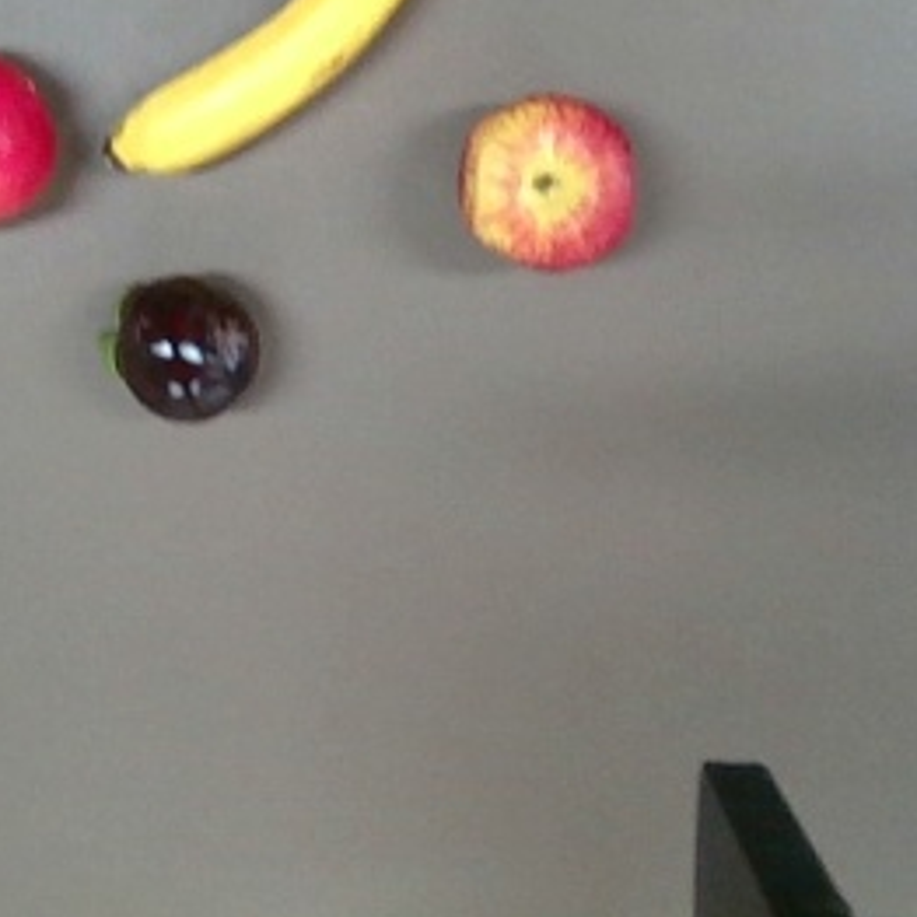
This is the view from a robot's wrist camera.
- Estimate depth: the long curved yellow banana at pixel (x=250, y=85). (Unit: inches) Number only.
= 21.4
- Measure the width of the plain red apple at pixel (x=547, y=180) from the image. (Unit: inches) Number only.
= 2.6
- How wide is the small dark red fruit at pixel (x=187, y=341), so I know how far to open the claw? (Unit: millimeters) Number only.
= 60
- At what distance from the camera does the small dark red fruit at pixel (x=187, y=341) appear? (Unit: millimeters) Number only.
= 546
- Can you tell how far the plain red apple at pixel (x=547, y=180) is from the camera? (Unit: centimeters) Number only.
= 52.0
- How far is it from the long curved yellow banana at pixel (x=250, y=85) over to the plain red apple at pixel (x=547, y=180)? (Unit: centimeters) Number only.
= 12.5
